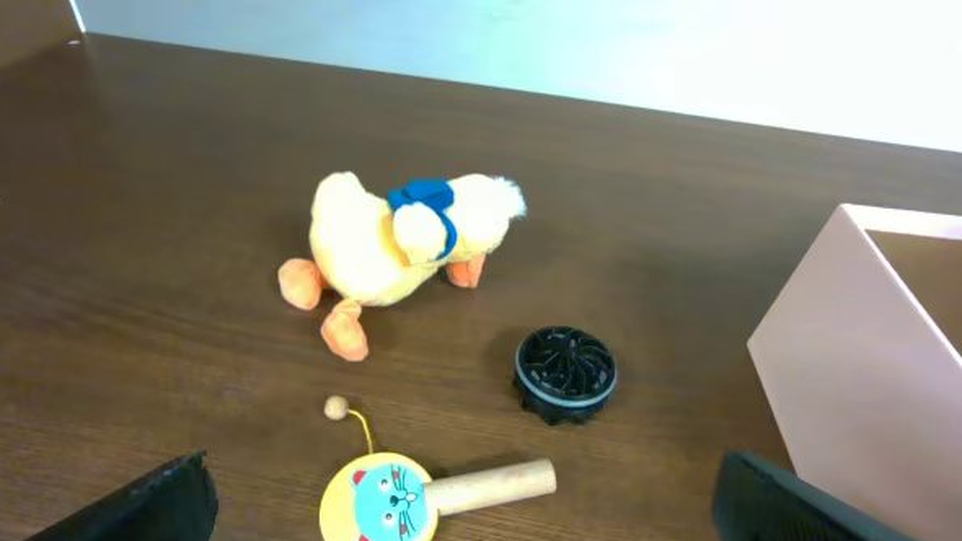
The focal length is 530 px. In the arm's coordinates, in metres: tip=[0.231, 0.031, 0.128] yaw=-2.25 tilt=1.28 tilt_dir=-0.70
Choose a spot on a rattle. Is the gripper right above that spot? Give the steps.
Rattle: at (385, 502)
Going straight down, the gripper lands: below the picture
Gap right in the picture ≈ -0.024 m
Gap up in the picture ≈ 0.057 m
Picture right, in the arm's axes = (cos(yaw), sin(yaw)) = (cos(-2.25), sin(-2.25)) = (-0.628, -0.778)
Picture up, in the arm's axes = (-sin(yaw), cos(yaw)) = (0.778, -0.628)
Move = gap right × picture right + gap up × picture up = -0.024 × (-0.628, -0.778) + 0.057 × (0.778, -0.628) = (0.059, -0.017) m
Target = tip + move = (0.231, 0.031) + (0.059, -0.017) = (0.290, 0.014) m
Distance to move = √(0.059² + (-0.017)²) = 0.061 m
Lined up (within 0.02 m)? 0.061 ≥ 0.02, so no
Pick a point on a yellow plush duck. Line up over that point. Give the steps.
Yellow plush duck: at (385, 241)
Going straight down, the gripper lands: below the picture
Gap right in the picture ≈ -0.038 m
Gap up in the picture ≈ 0.178 m
Picture right, in the arm's axes = (cos(yaw), sin(yaw)) = (cos(-2.25), sin(-2.25)) = (-0.628, -0.778)
Picture up, in the arm's axes = (-sin(yaw), cos(yaw)) = (0.778, -0.628)
Move = gap right × picture right + gap up × picture up = -0.038 × (-0.628, -0.778) + 0.178 × (0.778, -0.628) = (0.162, -0.082) m
Target = tip + move = (0.231, 0.031) + (0.162, -0.082) = (0.393, -0.051) m
Distance to move = √(0.162² + (-0.082)²) = 0.182 m
Already lined up (within 0.02 m)? 0.182 ≥ 0.02, so no
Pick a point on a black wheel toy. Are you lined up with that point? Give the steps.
Black wheel toy: at (566, 377)
Going straight down, the gripper lands: below the picture
Gap right in the picture ≈ 0.059 m
Gap up in the picture ≈ 0.121 m
Picture right, in the arm's axes = (cos(yaw), sin(yaw)) = (cos(-2.25), sin(-2.25)) = (-0.628, -0.778)
Picture up, in the arm's axes = (-sin(yaw), cos(yaw)) = (0.778, -0.628)
Move = gap right × picture right + gap up × picture up = 0.059 × (-0.628, -0.778) + 0.121 × (0.778, -0.628) = (0.057, -0.122) m
Target = tip + move = (0.231, 0.031) + (0.057, -0.122) = (0.288, -0.091) m
Distance to move = √(0.057² + (-0.122)²) = 0.135 m
Lined up (within 0.02 m)? 0.135 ≥ 0.02, so no
